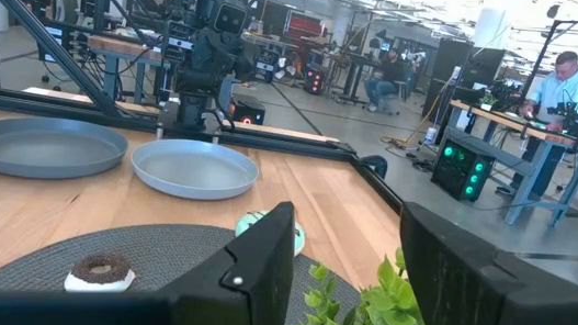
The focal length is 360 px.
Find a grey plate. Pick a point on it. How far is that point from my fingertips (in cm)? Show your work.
Where the fingertips would meet: pixel (341, 224), depth ≈ 10.9 cm
Grey plate: pixel (192, 169), depth ≈ 56.6 cm
Ahead = object depth - fingertip depth = 56.6 - 10.9 = 45.7 cm
Right of the fingertips ≈ -19.2 cm
Down from the fingertips ≈ -0.8 cm
Distance = √(ahead² + right² + down²) = √(45.7² + (-19.2)² + (-0.8)²) = 49.6 cm
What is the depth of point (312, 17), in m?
4.489
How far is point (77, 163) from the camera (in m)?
0.492
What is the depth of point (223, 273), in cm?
6.3
